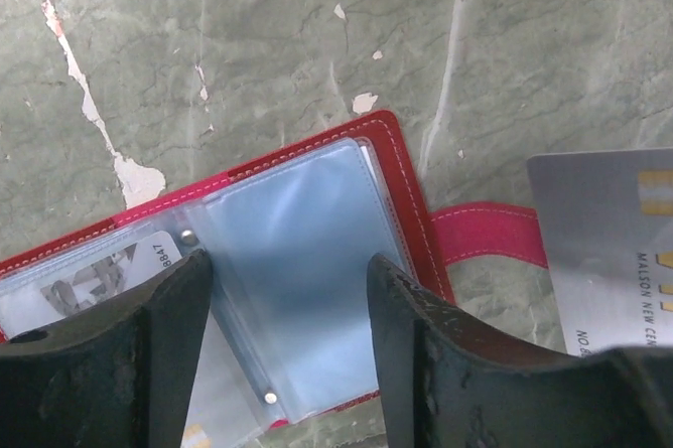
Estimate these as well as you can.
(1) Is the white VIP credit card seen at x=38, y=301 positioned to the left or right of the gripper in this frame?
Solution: left
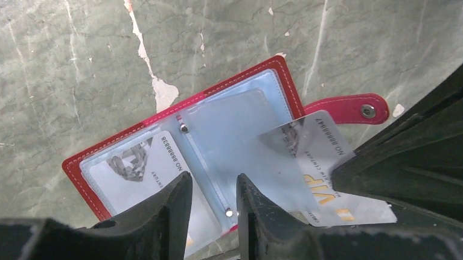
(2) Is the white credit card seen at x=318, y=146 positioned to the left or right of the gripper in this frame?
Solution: right
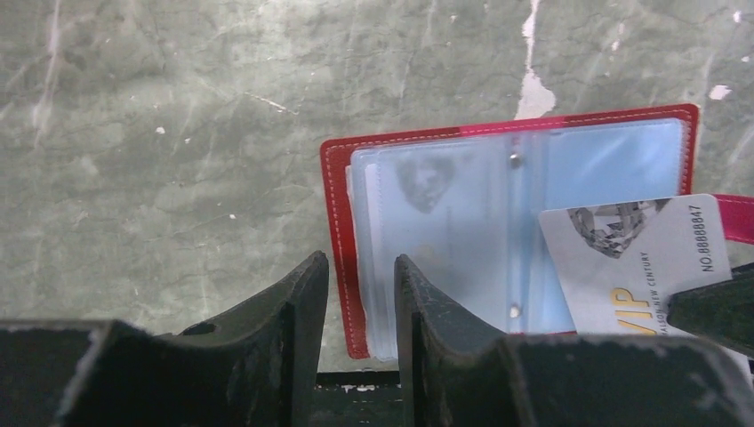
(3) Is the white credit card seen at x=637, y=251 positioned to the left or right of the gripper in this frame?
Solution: right
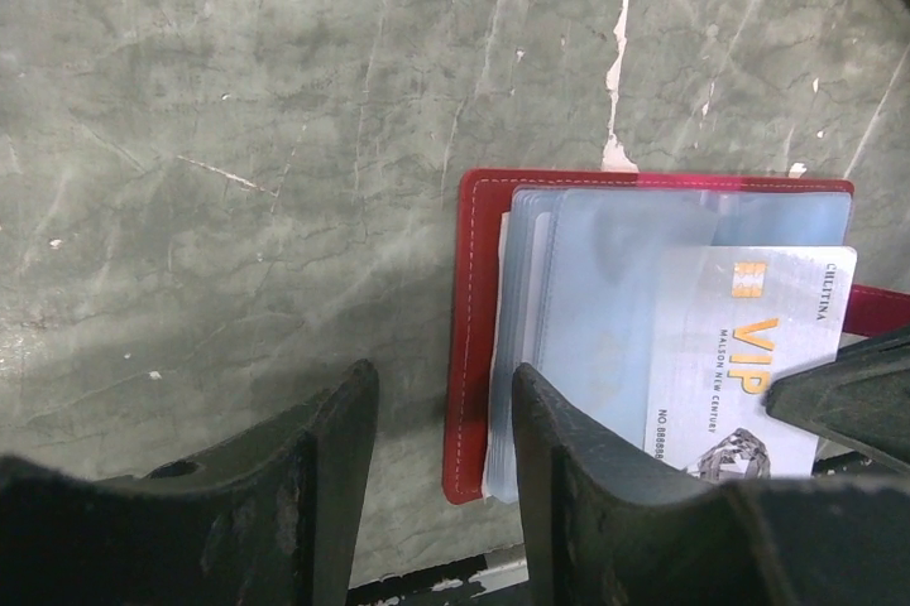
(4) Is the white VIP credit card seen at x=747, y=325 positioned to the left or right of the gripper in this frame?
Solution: right
